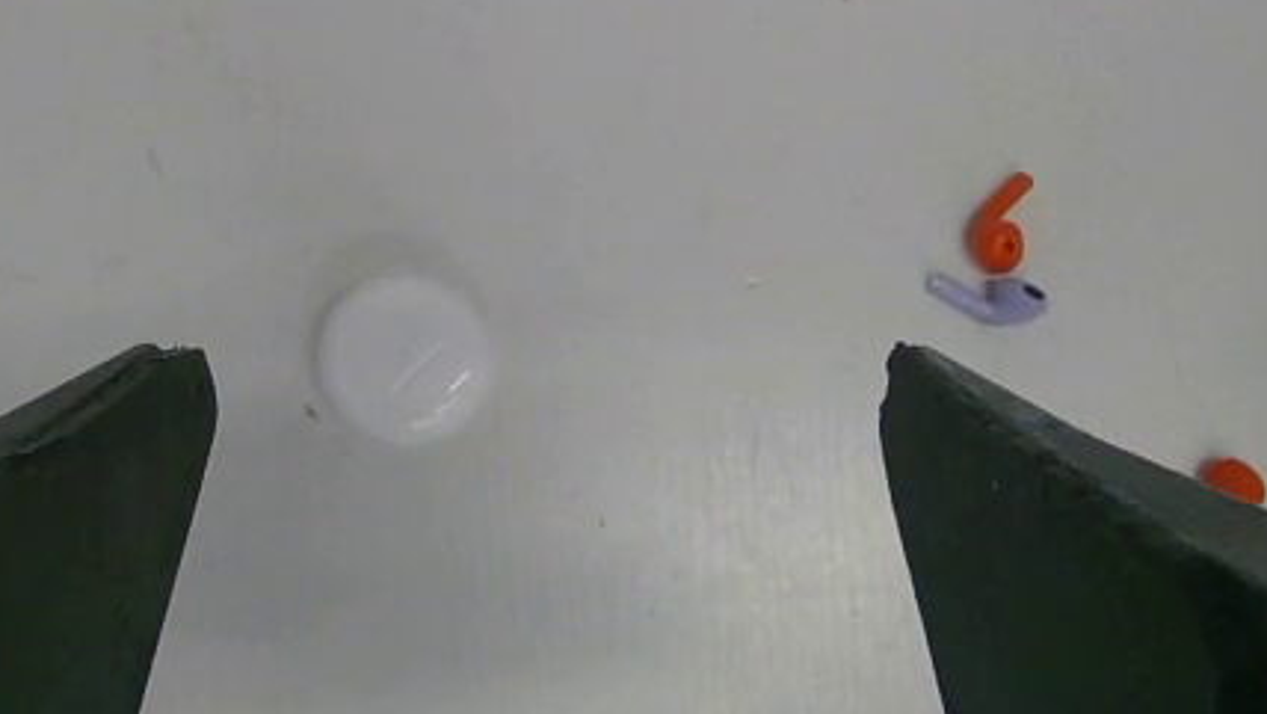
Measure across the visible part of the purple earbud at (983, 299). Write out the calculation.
Actual size ≈ 2.9 cm
Edges: (939, 298), (1045, 302)
Apparent size = √((1045 − 939)² + (302 − 298)²) = 106 px
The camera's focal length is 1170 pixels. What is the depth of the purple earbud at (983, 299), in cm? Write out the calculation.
Distance = focal length × actual size ÷ apparent size = 1170 × 2.9 ÷ 106 = 32.0 cm
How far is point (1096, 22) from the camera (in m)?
0.366
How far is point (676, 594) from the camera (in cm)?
32.8
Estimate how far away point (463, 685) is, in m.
0.322
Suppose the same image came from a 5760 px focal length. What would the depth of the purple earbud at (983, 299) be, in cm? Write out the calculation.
Distance = focal length × actual size ÷ apparent size = 5760 × 2.9 ÷ 106 = 157.6 cm
